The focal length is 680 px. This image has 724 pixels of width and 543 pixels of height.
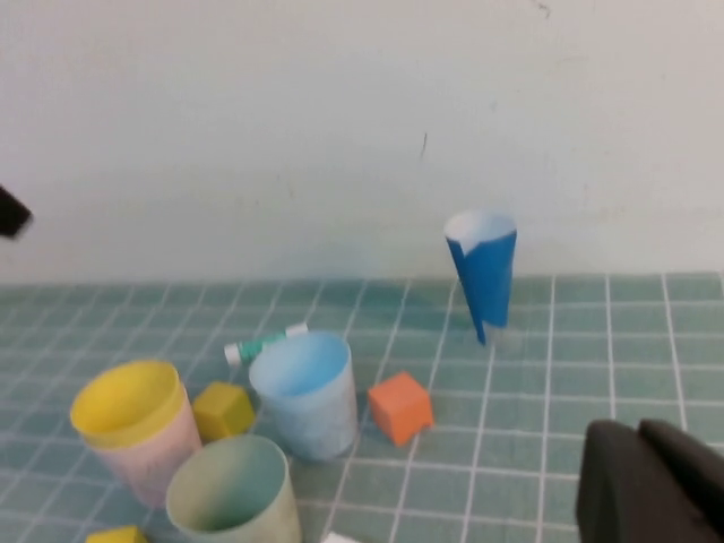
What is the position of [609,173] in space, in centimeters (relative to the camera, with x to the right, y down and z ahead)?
(21.5, -9.1, 57.9)

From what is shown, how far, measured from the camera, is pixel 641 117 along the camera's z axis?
1.768 feet

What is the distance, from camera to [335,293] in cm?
69.9

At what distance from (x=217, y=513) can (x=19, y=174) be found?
1.550ft

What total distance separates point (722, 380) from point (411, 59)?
0.35 metres

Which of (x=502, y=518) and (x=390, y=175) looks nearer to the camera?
(x=502, y=518)

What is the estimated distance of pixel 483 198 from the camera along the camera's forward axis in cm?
61.9

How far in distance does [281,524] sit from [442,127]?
1.136ft

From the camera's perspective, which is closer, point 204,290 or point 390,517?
point 390,517

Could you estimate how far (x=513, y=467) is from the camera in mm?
498

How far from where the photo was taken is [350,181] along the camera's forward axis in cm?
63.9

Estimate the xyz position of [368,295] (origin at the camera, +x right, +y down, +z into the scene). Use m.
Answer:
(0.015, 0.014, 0.683)

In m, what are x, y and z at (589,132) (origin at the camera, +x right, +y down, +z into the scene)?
(0.191, -0.121, 0.557)

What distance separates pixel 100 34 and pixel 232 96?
0.407 feet

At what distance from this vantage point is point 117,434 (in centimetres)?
45.9

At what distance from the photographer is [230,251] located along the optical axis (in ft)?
2.40

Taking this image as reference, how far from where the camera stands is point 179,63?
599mm

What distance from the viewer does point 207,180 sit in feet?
2.22

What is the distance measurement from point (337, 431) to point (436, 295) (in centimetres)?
20.6

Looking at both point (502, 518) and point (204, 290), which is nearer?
point (502, 518)

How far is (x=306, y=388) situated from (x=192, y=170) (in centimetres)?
27.1
